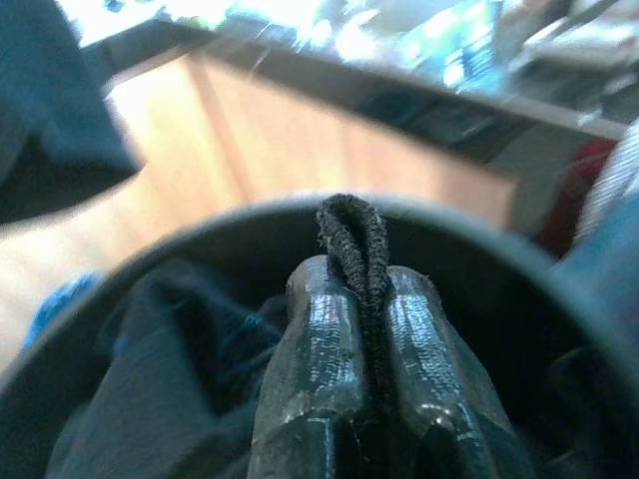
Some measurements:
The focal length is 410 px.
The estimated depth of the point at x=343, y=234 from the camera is 8.7 centimetres.
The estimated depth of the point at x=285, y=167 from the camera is 104.7 centimetres.
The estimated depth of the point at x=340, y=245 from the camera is 8.5 centimetres.
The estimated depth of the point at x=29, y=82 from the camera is 20.5 centimetres.
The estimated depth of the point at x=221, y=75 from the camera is 107.2 centimetres.
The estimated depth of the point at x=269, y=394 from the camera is 6.2 centimetres.
